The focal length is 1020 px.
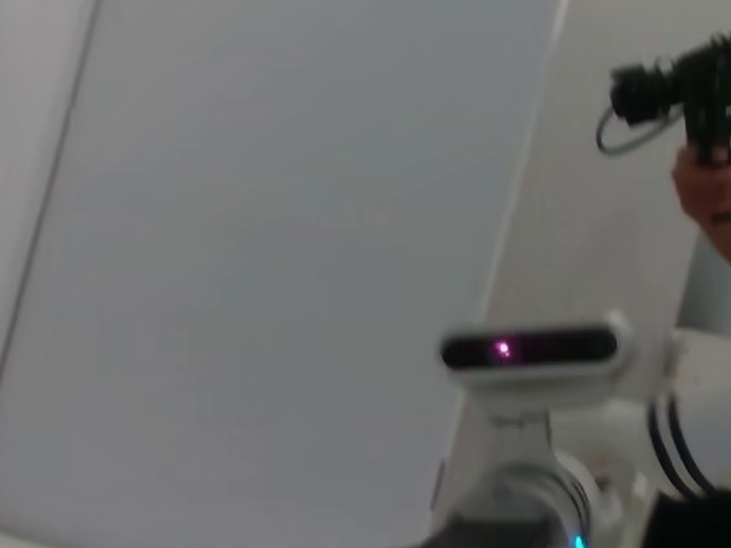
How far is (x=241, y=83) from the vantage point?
0.92 metres

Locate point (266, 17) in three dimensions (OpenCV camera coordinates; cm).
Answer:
(-8.8, -22.7, 91.8)

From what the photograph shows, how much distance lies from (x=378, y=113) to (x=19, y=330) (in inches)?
14.68

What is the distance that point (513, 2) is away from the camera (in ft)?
2.97

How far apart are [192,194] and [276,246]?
0.290ft

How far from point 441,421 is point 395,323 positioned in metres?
0.09

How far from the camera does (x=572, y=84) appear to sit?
6.576ft

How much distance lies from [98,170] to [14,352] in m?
0.18

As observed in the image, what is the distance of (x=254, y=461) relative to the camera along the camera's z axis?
89.6cm

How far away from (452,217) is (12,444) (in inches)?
17.24

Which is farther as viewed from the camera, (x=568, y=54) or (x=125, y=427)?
(x=568, y=54)

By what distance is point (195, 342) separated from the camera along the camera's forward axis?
90.6 cm

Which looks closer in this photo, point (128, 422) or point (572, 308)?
point (128, 422)

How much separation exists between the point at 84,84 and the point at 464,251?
370 millimetres

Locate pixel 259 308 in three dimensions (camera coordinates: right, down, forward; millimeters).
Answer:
(-94, 31, 904)

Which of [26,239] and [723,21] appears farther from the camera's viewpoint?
[723,21]

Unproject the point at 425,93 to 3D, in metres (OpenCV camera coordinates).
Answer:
(0.053, -0.159, 0.906)

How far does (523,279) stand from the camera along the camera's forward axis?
199.1cm

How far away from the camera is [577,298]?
6.517ft

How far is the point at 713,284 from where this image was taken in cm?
214.8

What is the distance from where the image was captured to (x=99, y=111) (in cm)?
92.6
